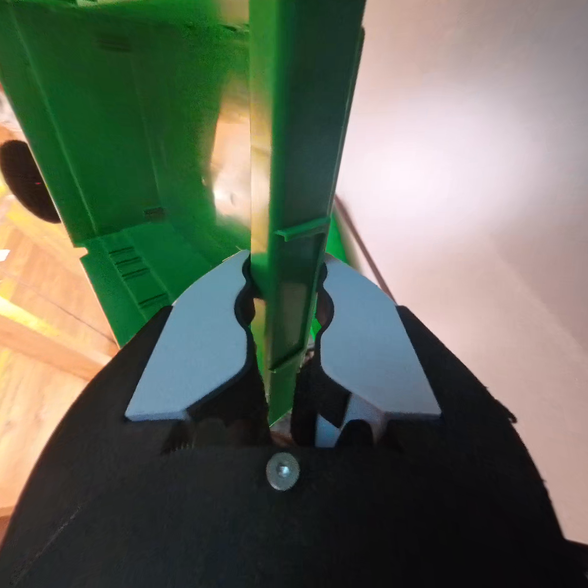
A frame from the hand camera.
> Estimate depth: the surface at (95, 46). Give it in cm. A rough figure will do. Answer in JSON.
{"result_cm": 22}
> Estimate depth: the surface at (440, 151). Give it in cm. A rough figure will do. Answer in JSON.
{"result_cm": 21}
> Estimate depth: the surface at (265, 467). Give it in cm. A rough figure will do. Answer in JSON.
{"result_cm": 5}
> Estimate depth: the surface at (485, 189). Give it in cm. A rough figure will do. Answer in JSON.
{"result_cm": 19}
